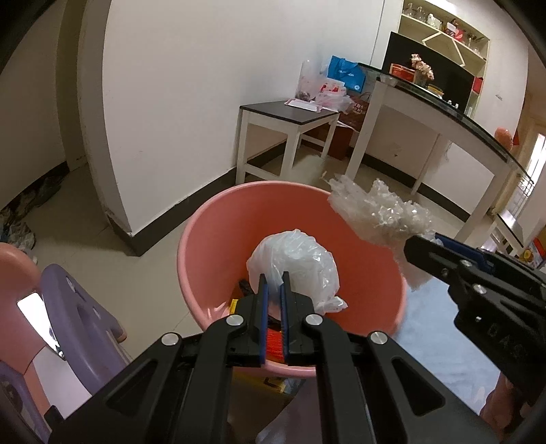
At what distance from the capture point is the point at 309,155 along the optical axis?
164.8cm

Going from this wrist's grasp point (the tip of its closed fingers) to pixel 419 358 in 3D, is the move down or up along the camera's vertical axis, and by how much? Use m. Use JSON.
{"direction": "down", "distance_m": 0.101}

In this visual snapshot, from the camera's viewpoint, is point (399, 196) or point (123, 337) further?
point (399, 196)

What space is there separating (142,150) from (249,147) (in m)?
0.69

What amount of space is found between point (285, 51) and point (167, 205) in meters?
1.04

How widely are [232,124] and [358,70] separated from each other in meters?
1.23

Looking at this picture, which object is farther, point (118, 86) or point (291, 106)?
point (291, 106)

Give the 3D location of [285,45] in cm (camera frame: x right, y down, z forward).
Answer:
(6.3, -100.7, 86.0)

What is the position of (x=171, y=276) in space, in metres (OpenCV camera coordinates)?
(-0.368, 0.184, 0.678)

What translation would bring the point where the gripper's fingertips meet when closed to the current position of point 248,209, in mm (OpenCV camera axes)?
(-32, -55, 133)

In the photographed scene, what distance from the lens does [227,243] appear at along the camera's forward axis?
0.869 ft

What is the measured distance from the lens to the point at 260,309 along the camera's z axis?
3.49 inches

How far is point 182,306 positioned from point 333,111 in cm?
139.4

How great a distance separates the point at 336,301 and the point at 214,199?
15.9 cm

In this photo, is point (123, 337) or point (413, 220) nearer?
point (413, 220)

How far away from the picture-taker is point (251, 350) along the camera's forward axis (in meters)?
0.07

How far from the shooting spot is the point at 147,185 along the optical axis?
2.031 ft

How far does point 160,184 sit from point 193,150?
0.623 feet

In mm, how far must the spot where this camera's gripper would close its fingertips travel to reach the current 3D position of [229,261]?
174

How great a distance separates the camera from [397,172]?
1.65m

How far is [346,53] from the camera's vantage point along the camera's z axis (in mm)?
1253

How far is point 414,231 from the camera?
0.12 metres

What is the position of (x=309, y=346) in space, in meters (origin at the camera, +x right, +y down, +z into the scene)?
(0.013, 0.045, 0.068)

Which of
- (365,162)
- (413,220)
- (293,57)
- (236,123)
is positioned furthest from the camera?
(365,162)

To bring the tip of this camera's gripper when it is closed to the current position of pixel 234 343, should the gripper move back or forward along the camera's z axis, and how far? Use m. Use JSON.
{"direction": "back", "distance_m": 0.060}

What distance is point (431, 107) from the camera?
0.47m

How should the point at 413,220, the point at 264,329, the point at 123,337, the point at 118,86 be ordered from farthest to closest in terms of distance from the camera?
the point at 123,337 > the point at 118,86 > the point at 413,220 > the point at 264,329
